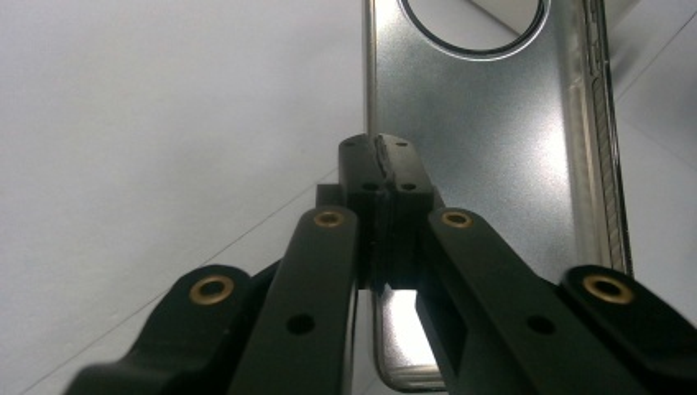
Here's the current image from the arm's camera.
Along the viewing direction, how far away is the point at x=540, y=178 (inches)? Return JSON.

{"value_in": 5.2}

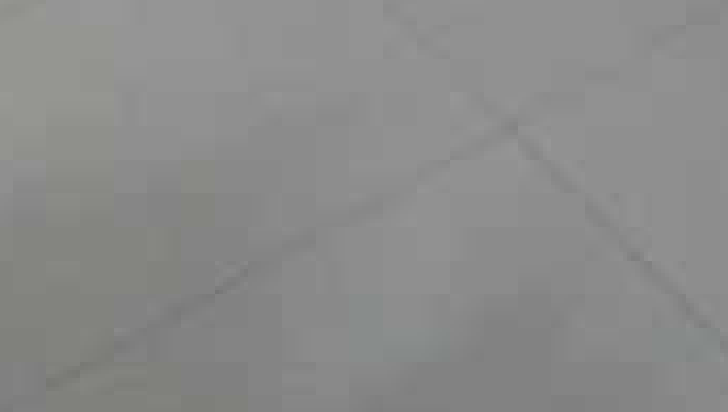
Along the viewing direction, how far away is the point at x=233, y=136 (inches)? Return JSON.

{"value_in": 7.8}

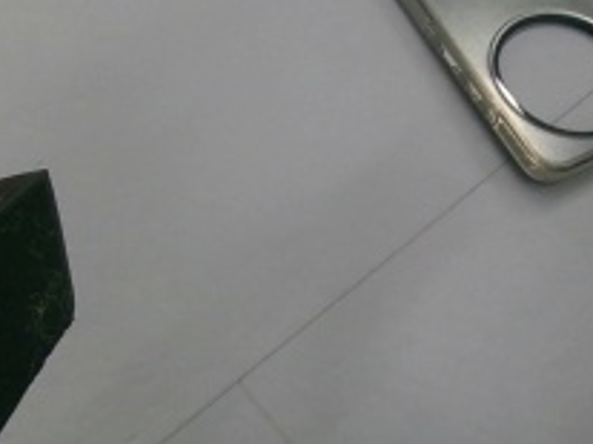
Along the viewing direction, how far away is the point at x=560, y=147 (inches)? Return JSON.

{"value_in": 8.1}

